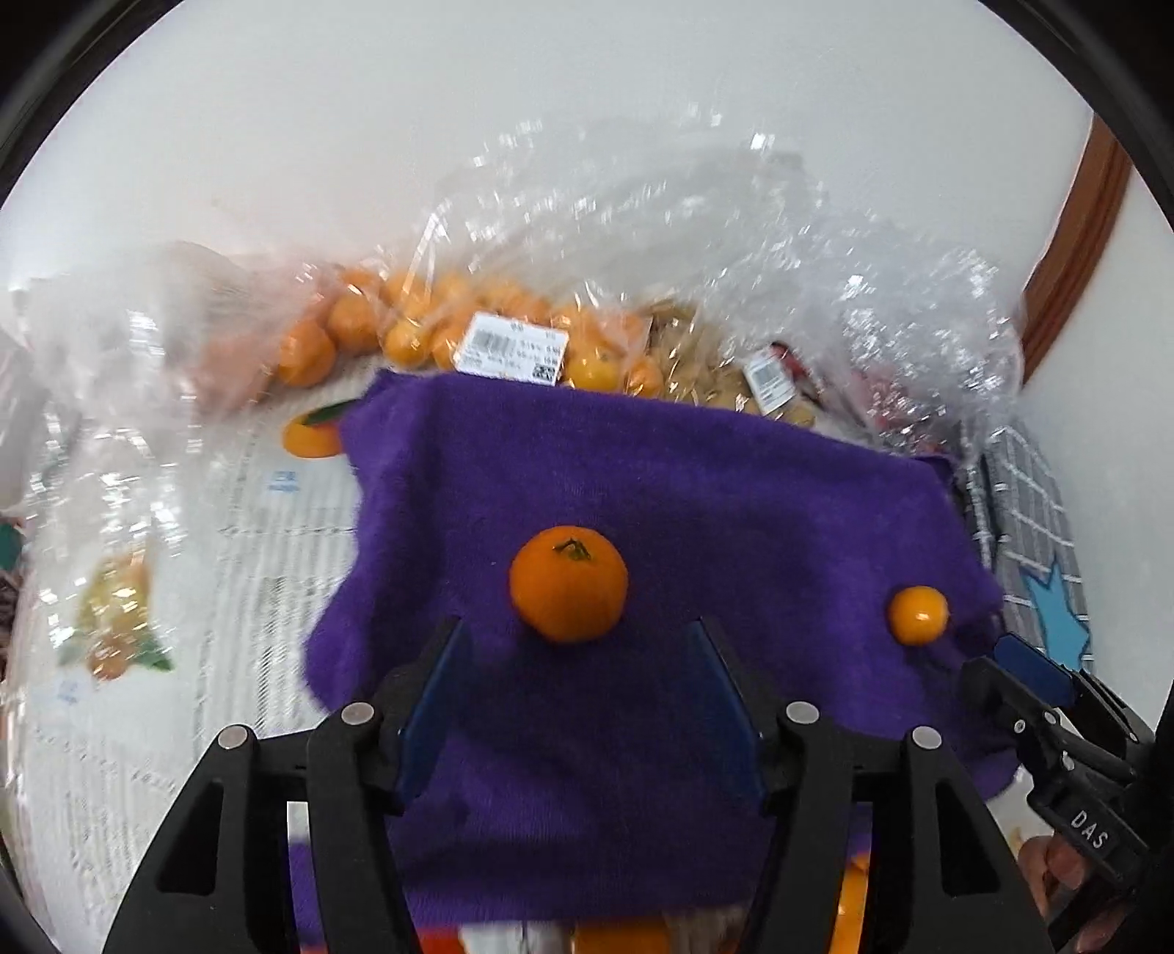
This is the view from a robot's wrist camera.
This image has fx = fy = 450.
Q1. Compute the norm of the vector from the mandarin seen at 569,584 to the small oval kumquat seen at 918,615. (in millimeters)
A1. 190 mm

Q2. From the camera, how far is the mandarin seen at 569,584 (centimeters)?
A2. 15.0 cm

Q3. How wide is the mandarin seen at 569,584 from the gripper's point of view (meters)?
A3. 0.043 m

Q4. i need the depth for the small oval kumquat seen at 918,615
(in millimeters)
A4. 186 mm

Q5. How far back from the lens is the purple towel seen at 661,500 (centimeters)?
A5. 21.9 cm

